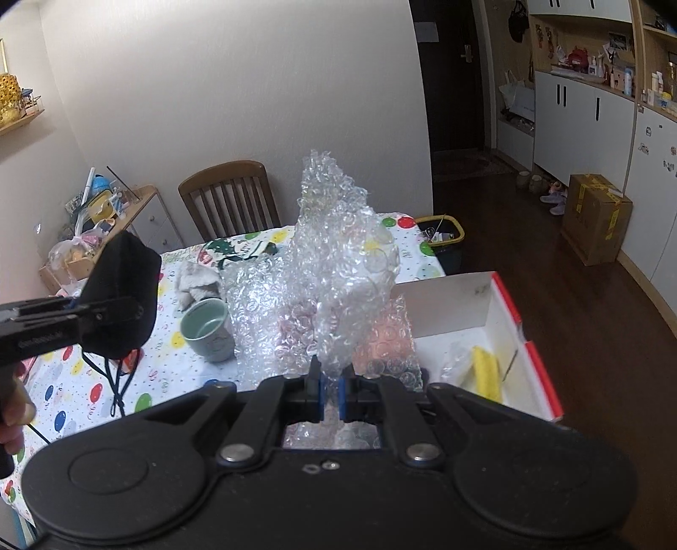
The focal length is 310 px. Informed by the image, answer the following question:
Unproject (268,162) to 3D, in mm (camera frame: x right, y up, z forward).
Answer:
(-282, 560, 1297)

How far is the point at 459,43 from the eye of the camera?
81.57 inches

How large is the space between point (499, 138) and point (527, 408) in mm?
3095

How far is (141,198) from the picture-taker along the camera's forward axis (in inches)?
49.32

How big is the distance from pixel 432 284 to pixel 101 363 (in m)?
0.67

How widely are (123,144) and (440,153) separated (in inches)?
106.94

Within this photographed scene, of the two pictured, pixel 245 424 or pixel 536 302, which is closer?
pixel 245 424

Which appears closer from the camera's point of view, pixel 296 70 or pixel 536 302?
pixel 296 70

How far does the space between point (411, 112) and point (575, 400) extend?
138.7cm

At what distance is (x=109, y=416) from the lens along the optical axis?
1.424 ft

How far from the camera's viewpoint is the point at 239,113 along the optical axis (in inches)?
44.80

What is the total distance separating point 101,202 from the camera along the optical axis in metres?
1.05

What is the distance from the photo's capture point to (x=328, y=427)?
0.433ft

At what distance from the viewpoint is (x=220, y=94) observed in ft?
3.50

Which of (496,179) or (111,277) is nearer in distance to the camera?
(111,277)

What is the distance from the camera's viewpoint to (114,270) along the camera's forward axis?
0.694 feet

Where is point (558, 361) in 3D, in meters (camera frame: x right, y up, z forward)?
(0.971, -0.311, 1.070)

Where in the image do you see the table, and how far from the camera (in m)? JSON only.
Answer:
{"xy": [169, 372], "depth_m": 0.491}

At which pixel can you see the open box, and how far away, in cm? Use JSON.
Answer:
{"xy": [487, 305], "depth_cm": 40.4}
